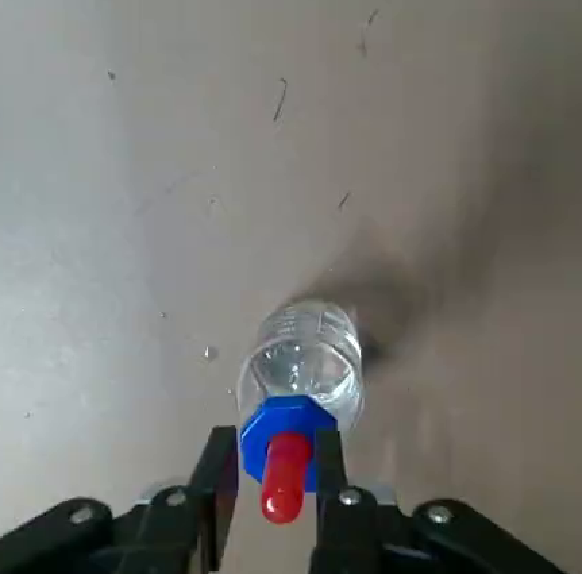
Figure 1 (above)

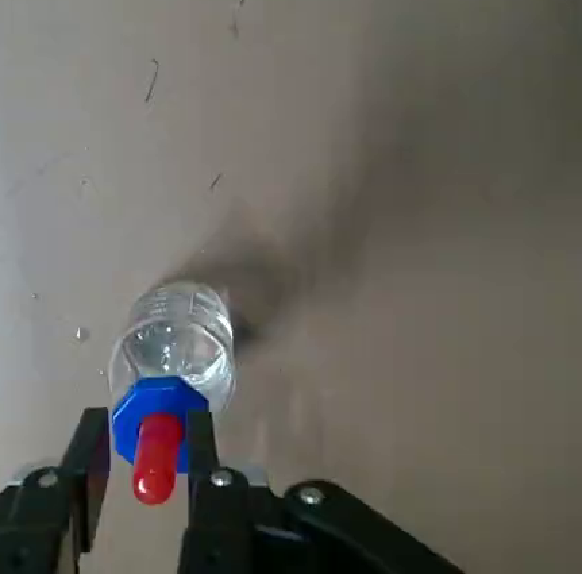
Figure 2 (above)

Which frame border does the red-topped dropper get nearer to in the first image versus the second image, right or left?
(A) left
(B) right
(B) right
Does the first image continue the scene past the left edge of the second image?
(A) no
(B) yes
(B) yes
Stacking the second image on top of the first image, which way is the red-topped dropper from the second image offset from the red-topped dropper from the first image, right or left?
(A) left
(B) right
(A) left
